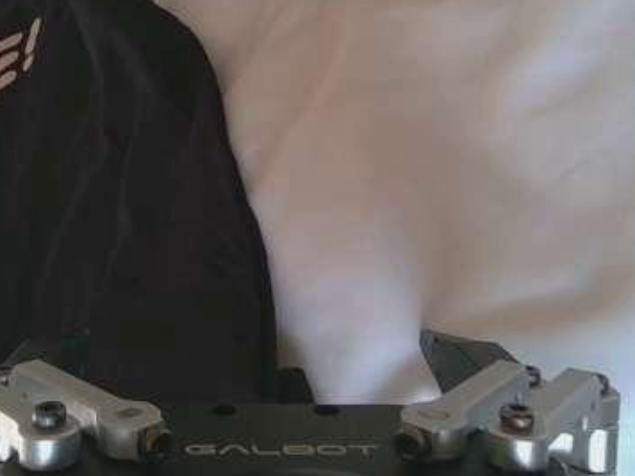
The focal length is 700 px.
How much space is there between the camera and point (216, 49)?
1.087 feet

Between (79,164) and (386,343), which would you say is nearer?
(386,343)

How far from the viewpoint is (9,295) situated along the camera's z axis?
14.27 inches

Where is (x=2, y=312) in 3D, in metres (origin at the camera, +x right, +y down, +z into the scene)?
(-0.168, 0.041, 0.360)

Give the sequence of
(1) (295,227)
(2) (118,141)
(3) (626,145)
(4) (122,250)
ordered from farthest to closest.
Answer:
(2) (118,141) → (4) (122,250) → (1) (295,227) → (3) (626,145)

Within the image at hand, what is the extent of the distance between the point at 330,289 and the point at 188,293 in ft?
0.198

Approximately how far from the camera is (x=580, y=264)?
20.4 centimetres

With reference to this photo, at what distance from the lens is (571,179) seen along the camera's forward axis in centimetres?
21.2

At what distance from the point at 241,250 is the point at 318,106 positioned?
64mm

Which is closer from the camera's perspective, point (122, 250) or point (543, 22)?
point (543, 22)

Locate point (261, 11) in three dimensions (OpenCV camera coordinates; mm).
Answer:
(-26, -107, 322)

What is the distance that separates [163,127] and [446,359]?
177 mm

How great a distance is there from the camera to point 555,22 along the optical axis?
0.229 metres

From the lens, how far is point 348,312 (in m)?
0.233

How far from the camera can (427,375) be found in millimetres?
214

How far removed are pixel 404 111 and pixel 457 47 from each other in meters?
0.029

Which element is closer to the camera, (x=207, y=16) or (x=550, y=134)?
(x=550, y=134)

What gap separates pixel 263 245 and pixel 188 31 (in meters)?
0.146

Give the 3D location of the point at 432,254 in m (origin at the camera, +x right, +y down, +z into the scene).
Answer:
(0.035, 0.005, 0.226)

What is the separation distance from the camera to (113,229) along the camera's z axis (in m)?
0.323

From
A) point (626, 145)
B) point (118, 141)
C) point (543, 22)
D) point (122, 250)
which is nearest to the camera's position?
point (626, 145)

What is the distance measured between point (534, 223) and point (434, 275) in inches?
1.30

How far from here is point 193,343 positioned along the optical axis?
0.256 m
